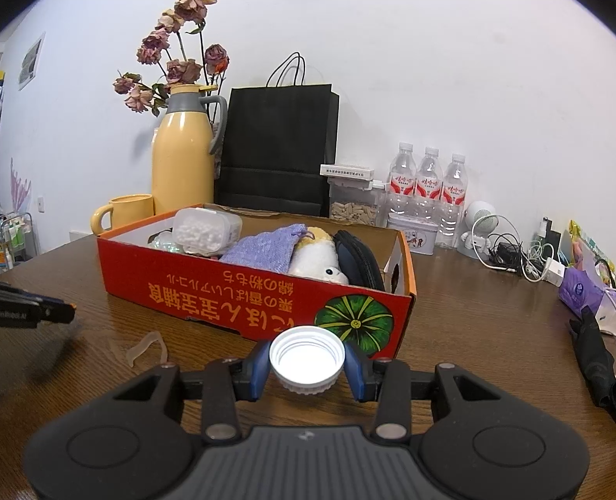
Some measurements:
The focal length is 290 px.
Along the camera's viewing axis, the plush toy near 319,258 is 0.291 metres out.
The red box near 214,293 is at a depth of 0.233 metres.
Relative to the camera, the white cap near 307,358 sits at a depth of 0.135 metres.
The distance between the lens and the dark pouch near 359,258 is 0.267 metres.
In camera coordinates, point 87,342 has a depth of 0.197 metres.
